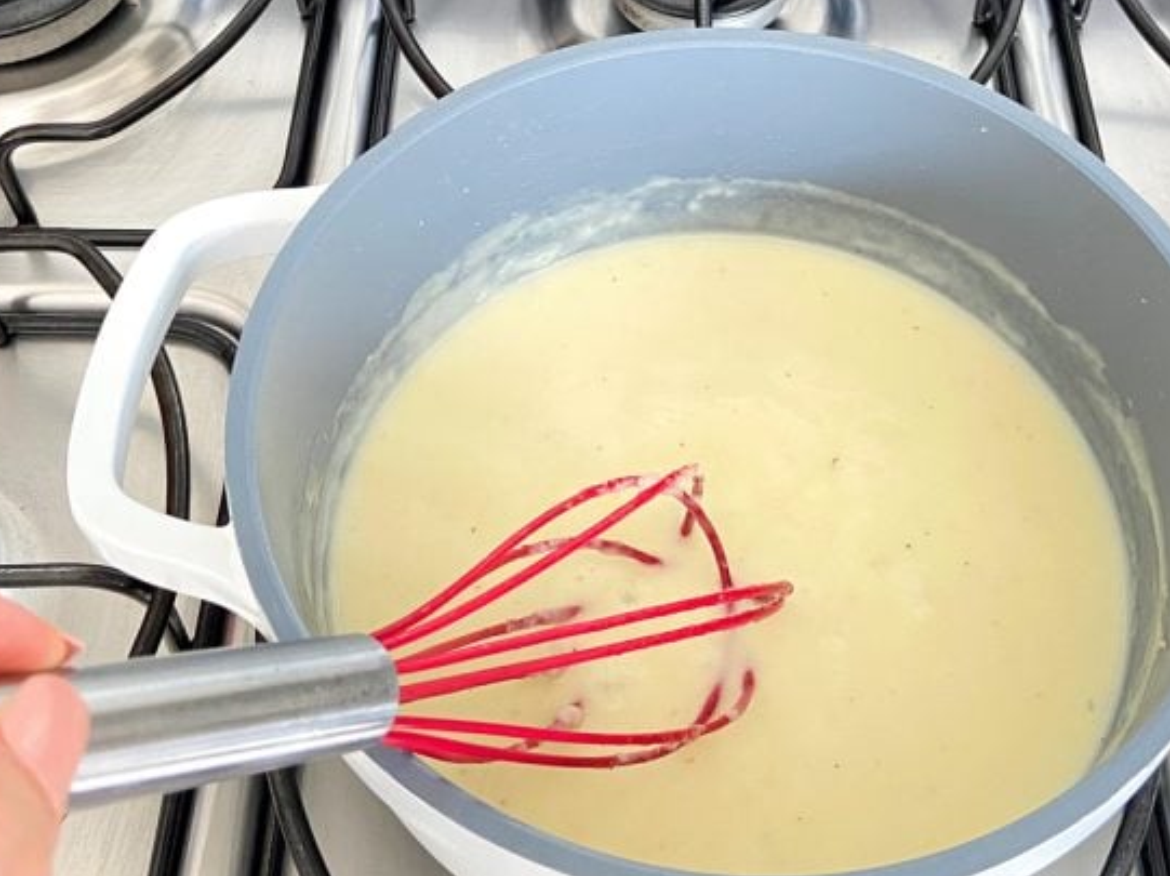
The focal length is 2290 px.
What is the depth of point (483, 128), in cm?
57.7
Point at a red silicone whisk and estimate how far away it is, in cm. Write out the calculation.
Pixel: (567, 634)
Edge pixels: (386, 738), (783, 582)
Apparent size = √((783 − 386)² + (738 − 582)²) = 427 px
Physical size ≈ 10.7 cm
Distance = focal length × physical size / apparent size = 2290 × 10.7 / 427 = 57.4 cm
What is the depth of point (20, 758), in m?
0.398
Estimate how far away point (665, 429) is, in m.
0.647
